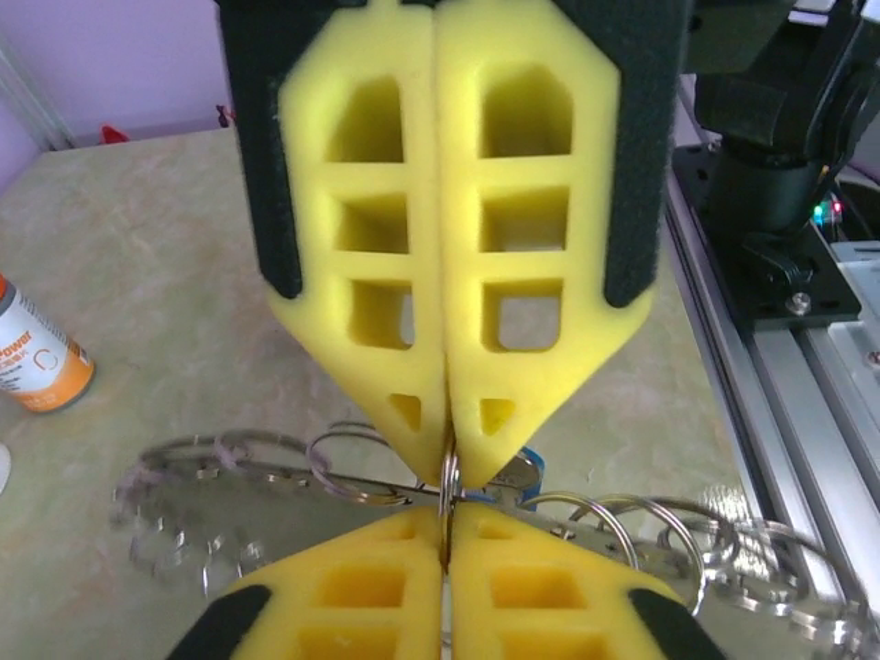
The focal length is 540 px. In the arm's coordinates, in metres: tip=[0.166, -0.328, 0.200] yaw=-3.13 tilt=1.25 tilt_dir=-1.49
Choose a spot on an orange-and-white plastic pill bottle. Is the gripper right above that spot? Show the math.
Orange-and-white plastic pill bottle: pixel (47, 371)
Spot straight below the gripper: (446, 498)
Gap right in the image ≈ -0.303 m
Gap up in the image ≈ 0.175 m
Image right, in the arm's axes = (cos(yaw), sin(yaw)) = (cos(-3.13), sin(-3.13)) = (-1.000, -0.012)
Image up, in the arm's axes = (-sin(yaw), cos(yaw)) = (0.012, -1.000)
Move = gap right × image right + gap up × image up = -0.303 × (-1.000, -0.012) + 0.175 × (0.012, -1.000) = (0.305, -0.171) m
New position = tip + move = (0.166, -0.328) + (0.305, -0.171) = (0.471, -0.499) m
Length of the move = √(0.305² + (-0.171)²) = 0.350 m
Lined up (within 0.02 m)? 0.350 ≥ 0.02, so no
